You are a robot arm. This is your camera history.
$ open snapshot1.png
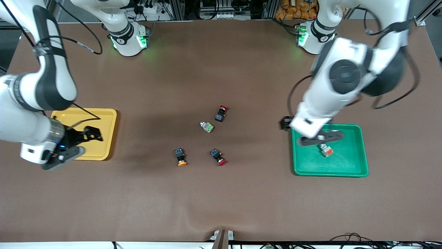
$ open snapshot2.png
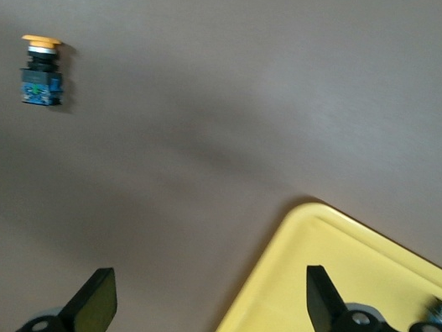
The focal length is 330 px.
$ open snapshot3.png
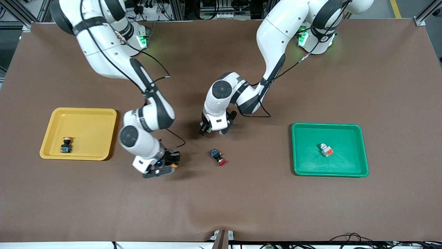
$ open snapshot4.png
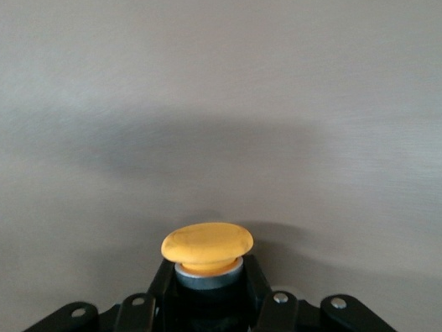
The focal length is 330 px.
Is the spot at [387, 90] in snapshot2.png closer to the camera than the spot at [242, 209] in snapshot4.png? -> no
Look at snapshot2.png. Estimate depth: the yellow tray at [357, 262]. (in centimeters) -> 38.5
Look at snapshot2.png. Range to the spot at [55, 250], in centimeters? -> 45.2
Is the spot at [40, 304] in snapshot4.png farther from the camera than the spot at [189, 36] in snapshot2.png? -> no
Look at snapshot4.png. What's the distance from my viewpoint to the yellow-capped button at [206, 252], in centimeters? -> 13.3
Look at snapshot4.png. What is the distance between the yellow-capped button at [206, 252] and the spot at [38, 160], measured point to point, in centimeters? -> 13.2
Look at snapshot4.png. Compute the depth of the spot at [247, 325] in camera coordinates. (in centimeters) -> 13.5
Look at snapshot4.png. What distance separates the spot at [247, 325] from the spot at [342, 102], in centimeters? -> 11.6
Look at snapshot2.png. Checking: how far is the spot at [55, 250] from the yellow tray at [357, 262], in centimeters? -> 39.4
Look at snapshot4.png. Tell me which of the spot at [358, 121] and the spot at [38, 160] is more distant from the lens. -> spot at [38, 160]
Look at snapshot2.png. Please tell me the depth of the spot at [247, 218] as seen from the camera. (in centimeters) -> 39.9
